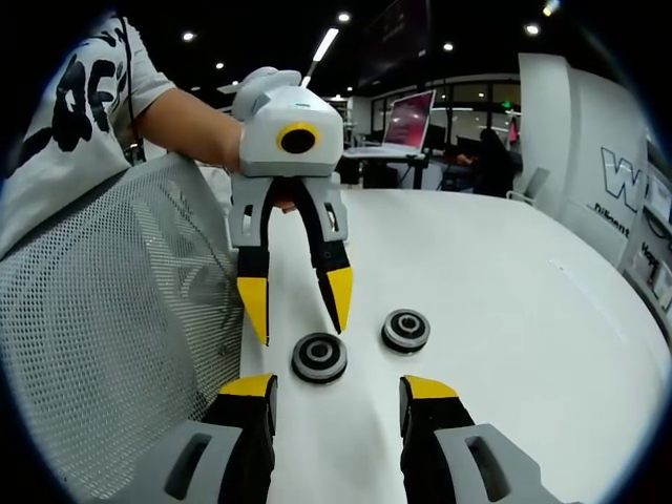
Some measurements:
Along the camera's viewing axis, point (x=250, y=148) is 4.9in out.
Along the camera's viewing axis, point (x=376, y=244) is 13.5in out.
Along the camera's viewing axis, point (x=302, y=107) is 4.4in out.
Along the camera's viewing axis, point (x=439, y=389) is 3.0in out.
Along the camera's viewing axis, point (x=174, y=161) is 7.8in out.
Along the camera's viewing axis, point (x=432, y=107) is 19.7in out.
